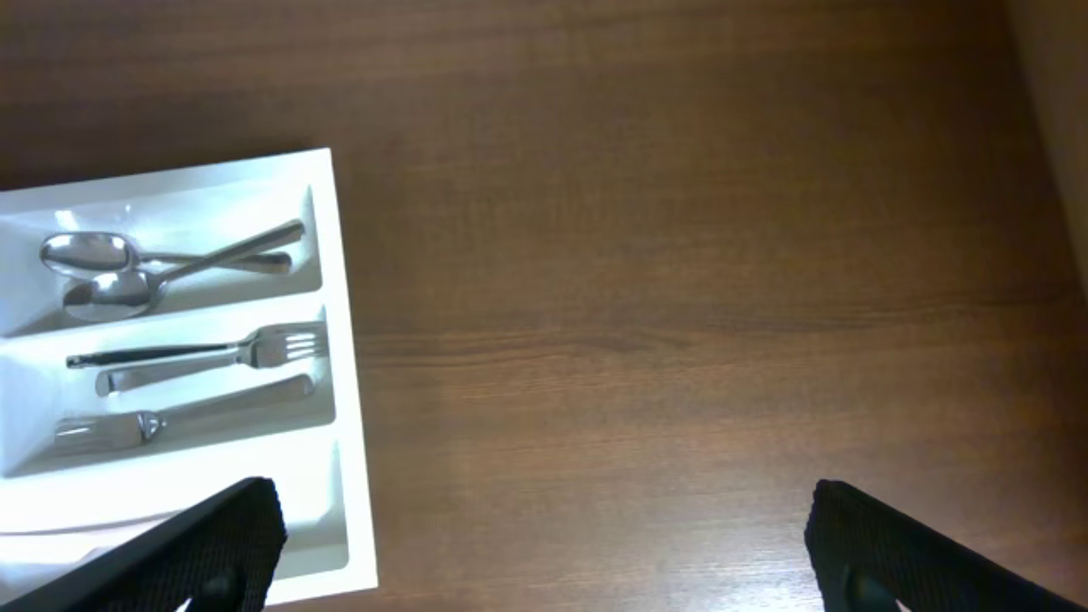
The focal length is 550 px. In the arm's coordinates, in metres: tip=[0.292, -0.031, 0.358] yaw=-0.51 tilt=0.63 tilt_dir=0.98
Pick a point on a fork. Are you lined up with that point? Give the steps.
Fork: at (269, 351)
Where the gripper would land if lowered vertically: (515, 435)
Error right in the image ≈ -0.203 m
Error up in the image ≈ 0.068 m
Image right, in the arm's axes = (cos(yaw), sin(yaw)) = (cos(-0.51), sin(-0.51)) = (0.873, -0.488)
Image up, in the arm's axes = (-sin(yaw), cos(yaw)) = (0.488, 0.873)
Move = error right · image right + error up · image up = -0.203 · (0.873, -0.488) + 0.068 · (0.488, 0.873) = (-0.144, 0.158) m
New position = tip + move = (0.292, -0.031) + (-0.144, 0.158) = (0.148, 0.127) m
Distance to move = √((-0.144)² + 0.158²) = 0.214 m
Lined up (within 0.02 m)? 0.214 ≥ 0.02, so no
